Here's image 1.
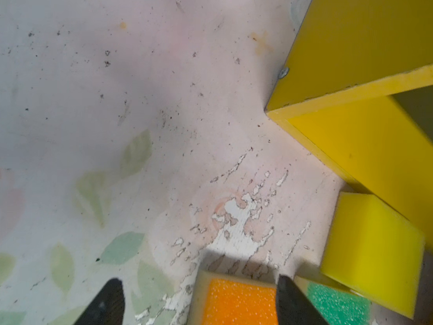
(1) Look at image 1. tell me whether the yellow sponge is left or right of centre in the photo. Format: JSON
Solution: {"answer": "right"}
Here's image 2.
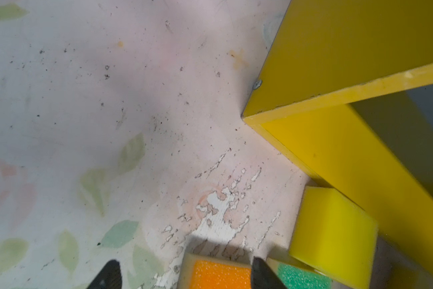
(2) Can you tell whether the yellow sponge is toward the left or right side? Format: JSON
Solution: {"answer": "right"}
